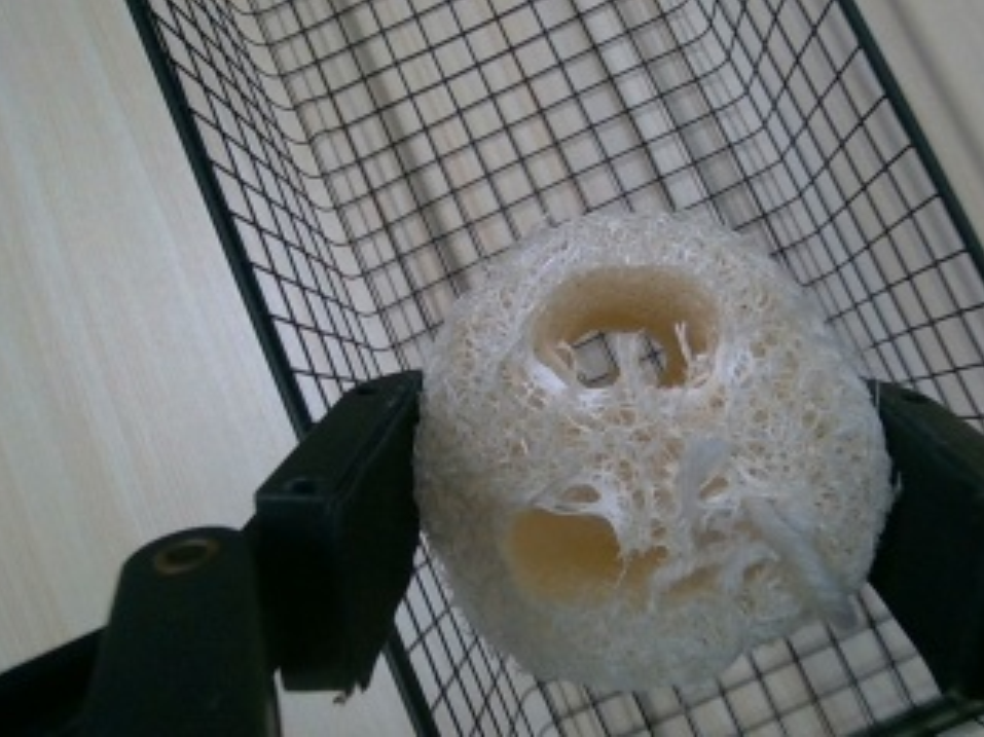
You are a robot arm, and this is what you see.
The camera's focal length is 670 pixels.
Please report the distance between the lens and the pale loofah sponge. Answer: The depth is 6.9 centimetres.
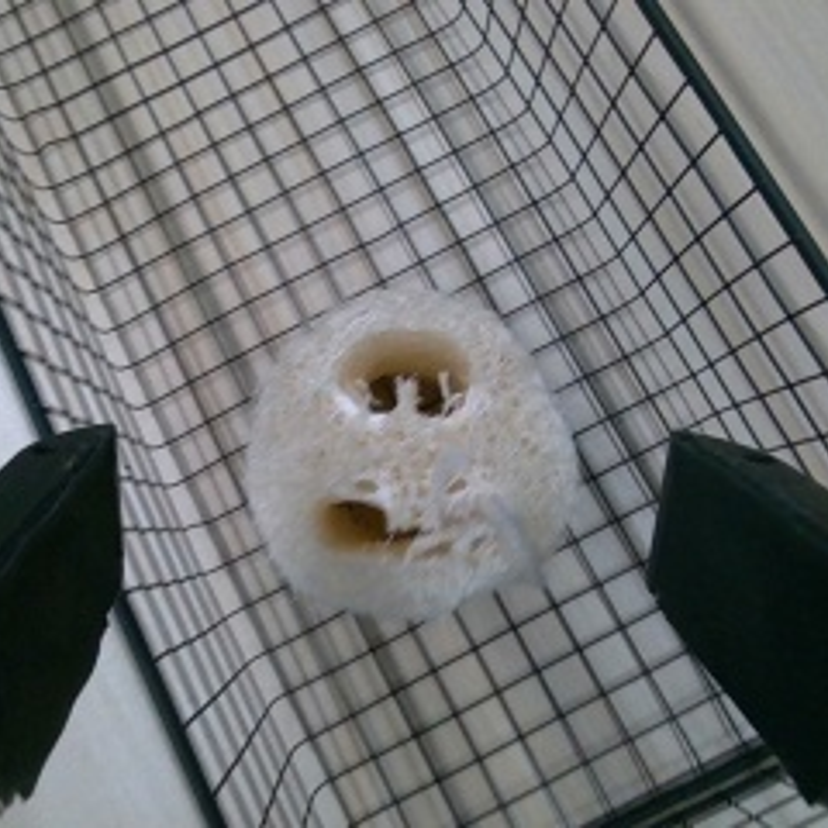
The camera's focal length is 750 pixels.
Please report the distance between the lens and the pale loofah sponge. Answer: The depth is 13.5 centimetres.
